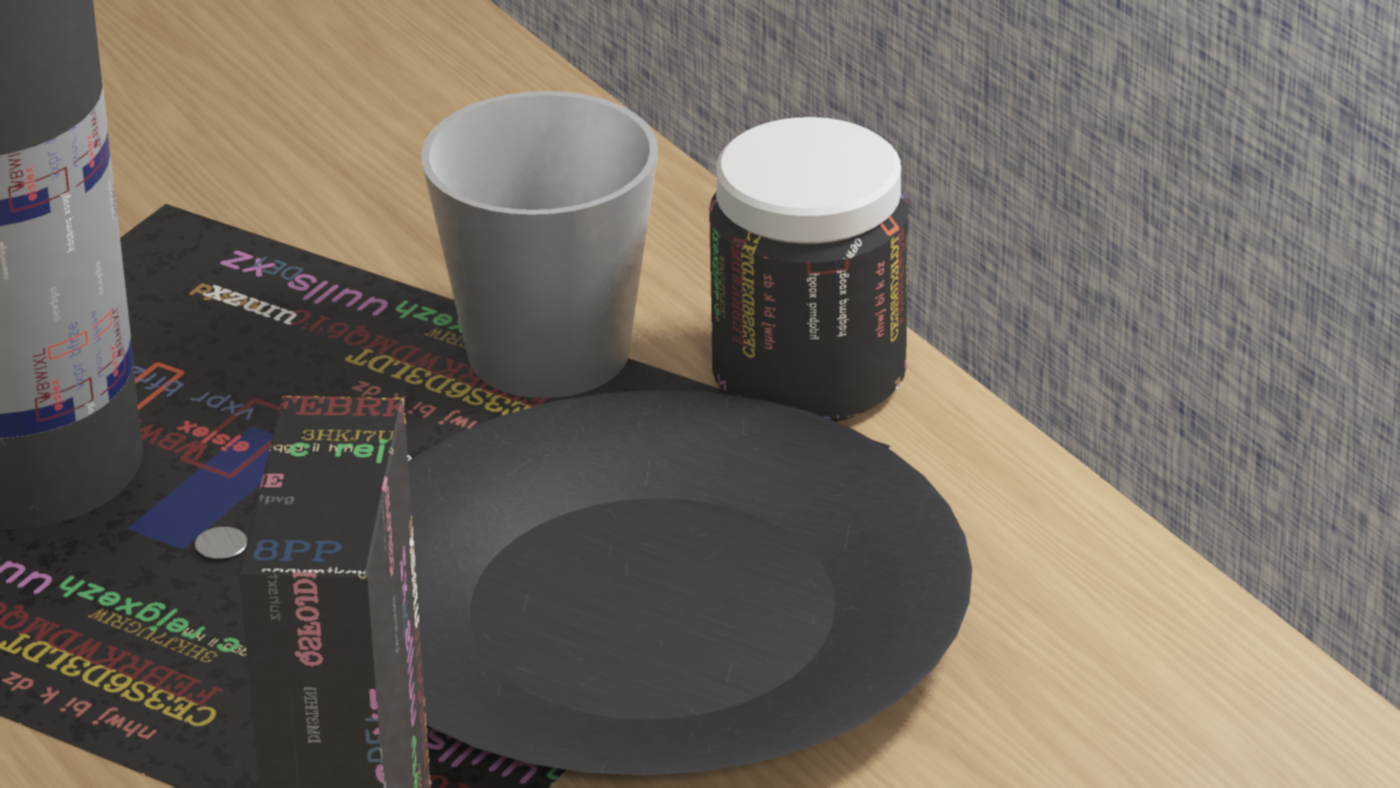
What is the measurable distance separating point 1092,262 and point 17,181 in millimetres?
713

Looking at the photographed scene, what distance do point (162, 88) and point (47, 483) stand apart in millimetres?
309

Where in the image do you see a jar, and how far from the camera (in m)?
(809,267), 1.566 m

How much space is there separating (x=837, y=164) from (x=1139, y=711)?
241 mm

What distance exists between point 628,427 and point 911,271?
645 millimetres

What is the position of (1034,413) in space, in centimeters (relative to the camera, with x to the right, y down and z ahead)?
(16.5, 1.0, 215.7)

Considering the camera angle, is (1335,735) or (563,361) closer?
(1335,735)

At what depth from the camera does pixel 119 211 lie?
1745 mm

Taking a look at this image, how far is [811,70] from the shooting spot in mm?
2234

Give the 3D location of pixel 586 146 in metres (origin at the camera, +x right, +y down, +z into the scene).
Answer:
(-0.043, -0.093, 1.643)

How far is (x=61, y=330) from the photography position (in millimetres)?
1529

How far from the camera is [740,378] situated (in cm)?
160.6

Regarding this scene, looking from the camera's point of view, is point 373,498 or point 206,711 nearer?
point 373,498

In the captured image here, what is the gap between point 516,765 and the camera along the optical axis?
4.764 ft

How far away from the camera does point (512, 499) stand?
1562 millimetres

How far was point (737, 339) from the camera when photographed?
1.598 m

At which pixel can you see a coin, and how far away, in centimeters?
(221, 544), 155.4 centimeters

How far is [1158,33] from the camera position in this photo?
1957 mm

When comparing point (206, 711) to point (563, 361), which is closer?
point (206, 711)
